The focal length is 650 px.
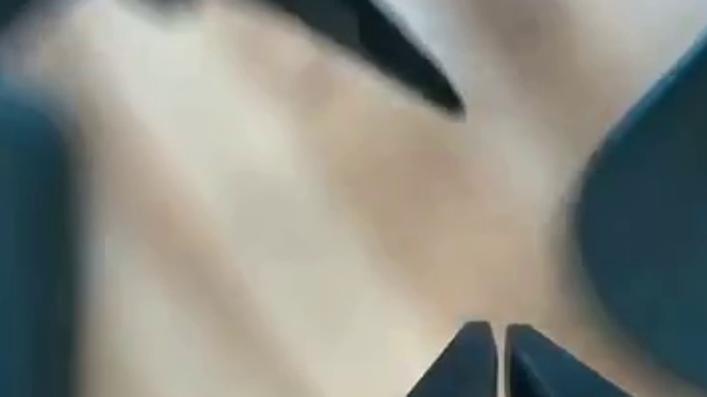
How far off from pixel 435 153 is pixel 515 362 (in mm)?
107

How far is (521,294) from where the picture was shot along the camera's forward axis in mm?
173

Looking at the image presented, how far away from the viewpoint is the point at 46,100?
9.62 inches

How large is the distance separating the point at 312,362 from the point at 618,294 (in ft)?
0.312

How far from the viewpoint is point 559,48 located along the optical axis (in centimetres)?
17.6

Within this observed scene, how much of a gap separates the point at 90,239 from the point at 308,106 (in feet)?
0.325

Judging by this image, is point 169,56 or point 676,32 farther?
point 169,56

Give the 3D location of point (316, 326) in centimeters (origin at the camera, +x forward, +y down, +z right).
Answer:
(20.2, 4.0, -1.1)

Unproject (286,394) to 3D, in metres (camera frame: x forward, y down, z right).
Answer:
(0.205, 0.061, -0.020)

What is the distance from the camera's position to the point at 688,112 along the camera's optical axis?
6.00 inches

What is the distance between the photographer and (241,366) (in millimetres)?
214

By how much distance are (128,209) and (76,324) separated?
1.79 inches

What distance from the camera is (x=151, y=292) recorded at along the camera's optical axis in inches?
9.22

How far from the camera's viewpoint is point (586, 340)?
0.535ft

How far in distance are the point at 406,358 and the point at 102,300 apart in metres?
0.119

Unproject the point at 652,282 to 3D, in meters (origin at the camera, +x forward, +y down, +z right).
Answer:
(0.153, 0.021, 0.075)

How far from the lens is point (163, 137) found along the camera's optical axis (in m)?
0.239

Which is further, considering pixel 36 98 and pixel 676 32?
pixel 36 98

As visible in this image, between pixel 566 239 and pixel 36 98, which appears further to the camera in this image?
pixel 36 98

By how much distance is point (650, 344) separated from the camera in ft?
0.503

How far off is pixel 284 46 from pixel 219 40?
27 millimetres
